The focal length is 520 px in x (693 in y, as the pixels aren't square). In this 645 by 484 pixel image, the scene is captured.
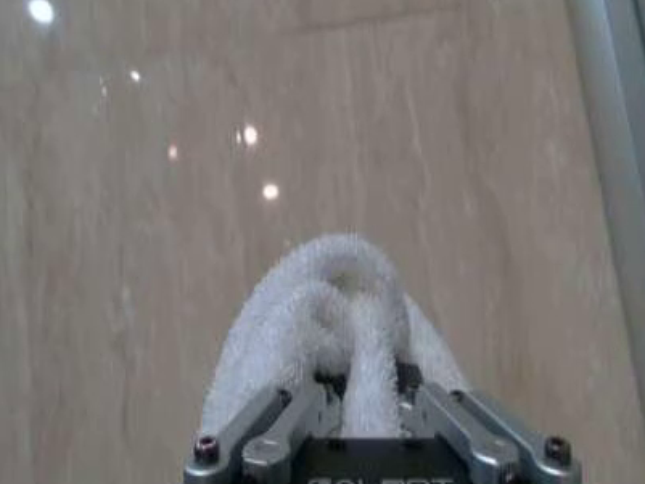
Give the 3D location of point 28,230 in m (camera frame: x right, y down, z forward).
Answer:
(-0.213, -0.007, 0.381)

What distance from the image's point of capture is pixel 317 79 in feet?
1.277

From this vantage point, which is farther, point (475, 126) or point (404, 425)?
point (475, 126)

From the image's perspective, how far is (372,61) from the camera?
1.280ft

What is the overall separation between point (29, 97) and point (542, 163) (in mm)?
386

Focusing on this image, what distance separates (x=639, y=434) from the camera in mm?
344

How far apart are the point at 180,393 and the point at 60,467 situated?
86 mm

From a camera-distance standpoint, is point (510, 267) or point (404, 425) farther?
point (510, 267)

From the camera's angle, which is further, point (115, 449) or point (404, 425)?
point (115, 449)

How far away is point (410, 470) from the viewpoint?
0.130 m

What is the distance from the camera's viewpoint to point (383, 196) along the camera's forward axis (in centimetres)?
37.4

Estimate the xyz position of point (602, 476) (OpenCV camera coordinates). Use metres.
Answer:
(0.184, 0.115, 0.341)

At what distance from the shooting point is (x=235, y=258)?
37.1 centimetres

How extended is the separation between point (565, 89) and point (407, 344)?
0.900ft

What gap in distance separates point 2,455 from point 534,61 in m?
0.430

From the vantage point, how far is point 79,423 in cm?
35.9

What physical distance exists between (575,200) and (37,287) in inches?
15.18

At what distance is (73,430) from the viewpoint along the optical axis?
0.358m

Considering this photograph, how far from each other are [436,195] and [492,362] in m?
0.095

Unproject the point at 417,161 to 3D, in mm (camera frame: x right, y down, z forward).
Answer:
(69, -44, 377)

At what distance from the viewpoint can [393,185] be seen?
37.5cm
